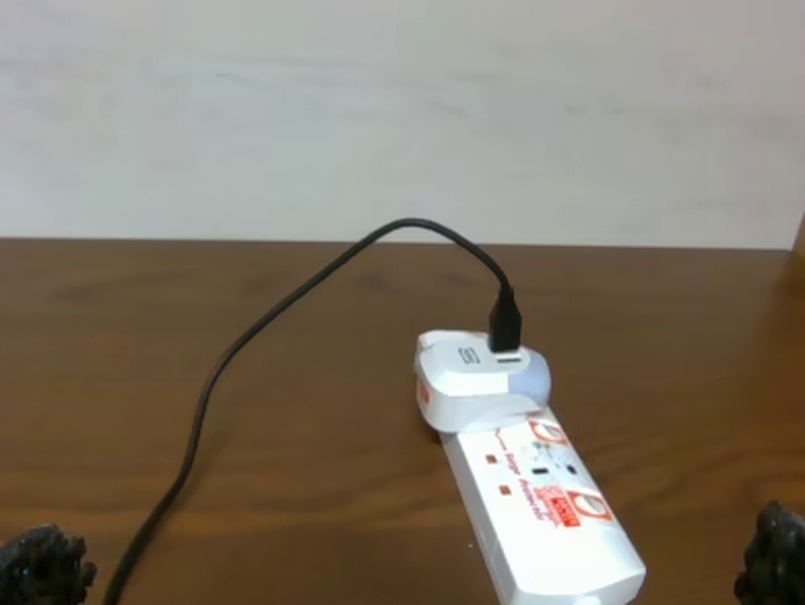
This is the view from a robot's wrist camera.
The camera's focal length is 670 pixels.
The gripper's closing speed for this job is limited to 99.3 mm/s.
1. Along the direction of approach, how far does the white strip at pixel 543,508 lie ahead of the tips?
180 millimeters
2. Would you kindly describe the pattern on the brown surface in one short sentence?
It has a wood-grain pattern with darker and lighter streaks.
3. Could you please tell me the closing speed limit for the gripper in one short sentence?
The gripper's closing speed is limited to 99.3 mm/s.
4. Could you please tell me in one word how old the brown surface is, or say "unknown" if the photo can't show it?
Unknown
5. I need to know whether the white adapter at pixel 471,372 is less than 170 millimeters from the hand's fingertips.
no
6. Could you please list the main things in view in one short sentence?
There is a white power strip with a white adapter, a black cable plugged into it, a brown surface, a pale wall and two dark gripper tips.
